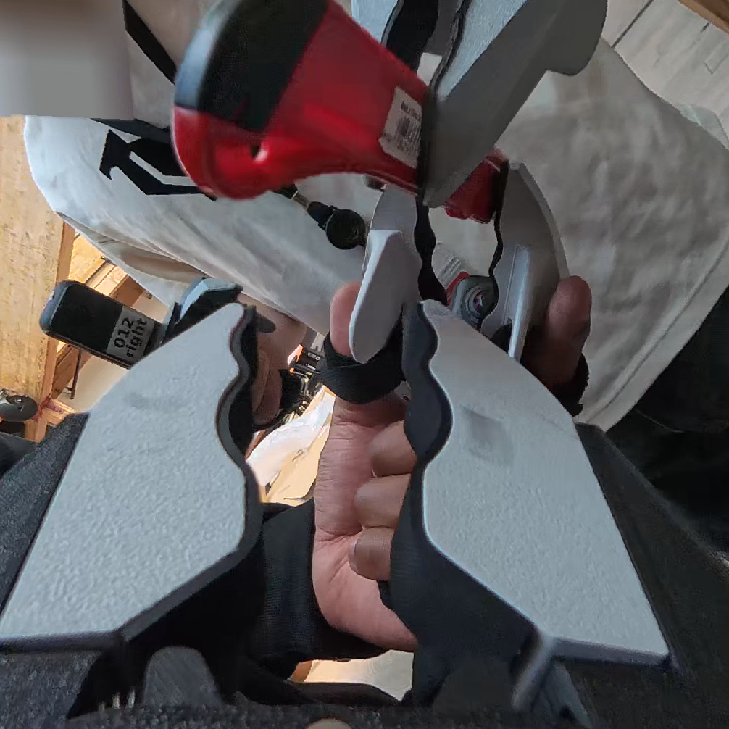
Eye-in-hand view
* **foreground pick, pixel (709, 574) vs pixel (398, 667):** pixel (709, 574)
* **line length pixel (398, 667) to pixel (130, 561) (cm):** 248.9
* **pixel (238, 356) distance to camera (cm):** 10.6
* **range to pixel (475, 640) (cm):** 7.0
